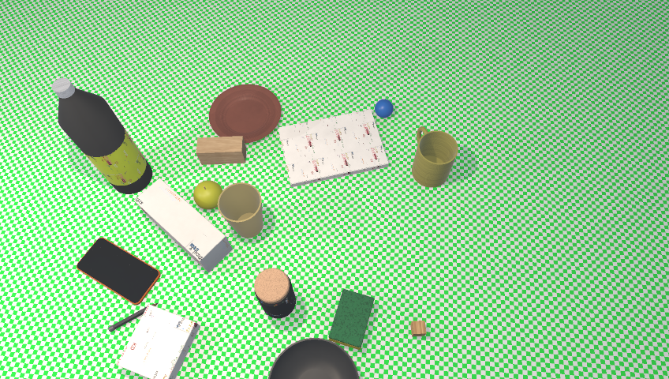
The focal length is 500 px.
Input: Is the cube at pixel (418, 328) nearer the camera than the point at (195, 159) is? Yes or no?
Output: yes
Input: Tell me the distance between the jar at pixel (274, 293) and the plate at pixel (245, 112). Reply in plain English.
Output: Roughly 19.1in.
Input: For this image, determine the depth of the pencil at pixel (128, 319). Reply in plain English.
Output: The depth is 36.8in.
